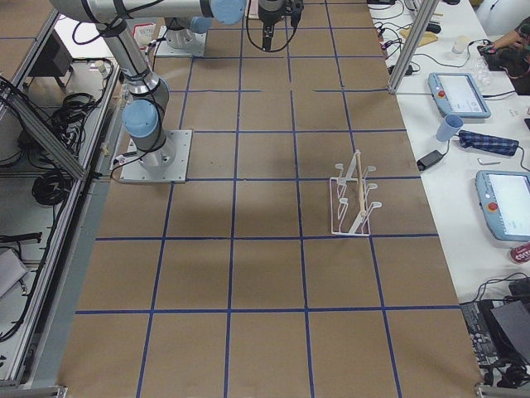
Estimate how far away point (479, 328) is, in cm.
92.1
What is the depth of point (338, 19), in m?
1.695
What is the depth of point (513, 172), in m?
1.236
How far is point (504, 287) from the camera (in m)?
1.042
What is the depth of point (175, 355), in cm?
88.6
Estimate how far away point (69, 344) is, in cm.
90.2
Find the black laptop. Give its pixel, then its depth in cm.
(498, 330), 90.3 cm
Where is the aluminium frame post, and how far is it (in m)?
(423, 18), 1.106 m
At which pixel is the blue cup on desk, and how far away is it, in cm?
(452, 123), 131.2 cm
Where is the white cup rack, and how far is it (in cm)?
(351, 209), 110.7 cm
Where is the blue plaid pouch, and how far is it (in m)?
(482, 143), 1.310 m
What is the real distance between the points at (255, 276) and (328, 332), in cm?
27.7
